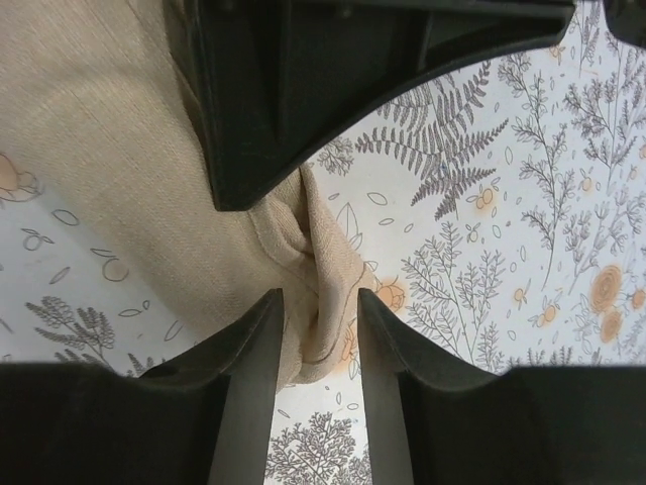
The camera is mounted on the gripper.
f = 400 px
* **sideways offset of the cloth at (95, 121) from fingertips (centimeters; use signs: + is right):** -6.4
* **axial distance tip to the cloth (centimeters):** 1.8
